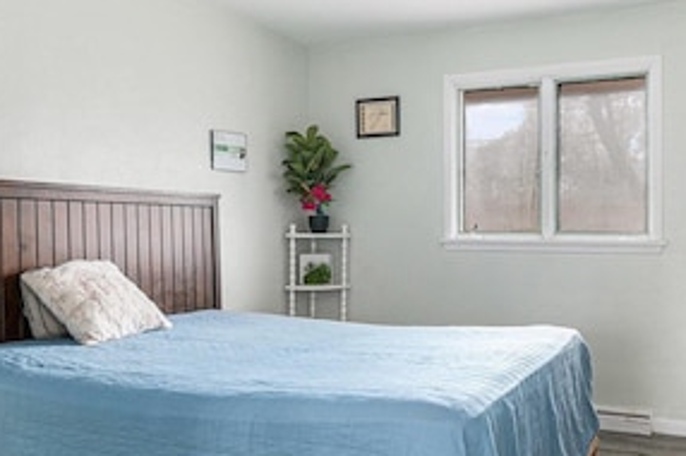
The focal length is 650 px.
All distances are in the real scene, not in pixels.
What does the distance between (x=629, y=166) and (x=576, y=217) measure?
1.49 feet

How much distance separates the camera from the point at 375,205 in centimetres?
467

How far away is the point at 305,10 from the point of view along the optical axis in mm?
4208

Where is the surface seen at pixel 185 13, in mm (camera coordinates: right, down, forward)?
(-863, -1232, 4005)

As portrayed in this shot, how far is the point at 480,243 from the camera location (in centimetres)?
426

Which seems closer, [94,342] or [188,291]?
[94,342]

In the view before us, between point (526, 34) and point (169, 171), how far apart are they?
237 cm

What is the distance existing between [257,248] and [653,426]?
278cm

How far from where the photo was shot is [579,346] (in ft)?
8.97

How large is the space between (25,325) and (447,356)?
1925 millimetres

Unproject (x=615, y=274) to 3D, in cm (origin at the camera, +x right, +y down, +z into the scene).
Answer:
(170, 29, 378)

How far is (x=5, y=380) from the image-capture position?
228cm

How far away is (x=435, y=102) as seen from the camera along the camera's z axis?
4.44 metres

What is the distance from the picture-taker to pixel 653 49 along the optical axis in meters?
3.69

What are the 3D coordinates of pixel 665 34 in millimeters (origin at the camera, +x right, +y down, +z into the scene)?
(1939, -1156, 3656)

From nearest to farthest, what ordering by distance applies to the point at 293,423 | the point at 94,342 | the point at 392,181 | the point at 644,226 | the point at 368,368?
the point at 293,423 → the point at 368,368 → the point at 94,342 → the point at 644,226 → the point at 392,181

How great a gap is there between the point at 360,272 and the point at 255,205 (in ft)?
2.90

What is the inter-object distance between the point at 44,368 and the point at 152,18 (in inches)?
85.7

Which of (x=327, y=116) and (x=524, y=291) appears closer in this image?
(x=524, y=291)

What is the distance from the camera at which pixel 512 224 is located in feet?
13.9

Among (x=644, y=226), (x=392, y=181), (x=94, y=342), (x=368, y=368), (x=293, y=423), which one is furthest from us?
(x=392, y=181)

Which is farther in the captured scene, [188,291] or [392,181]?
[392,181]

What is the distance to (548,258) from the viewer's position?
4.02 metres
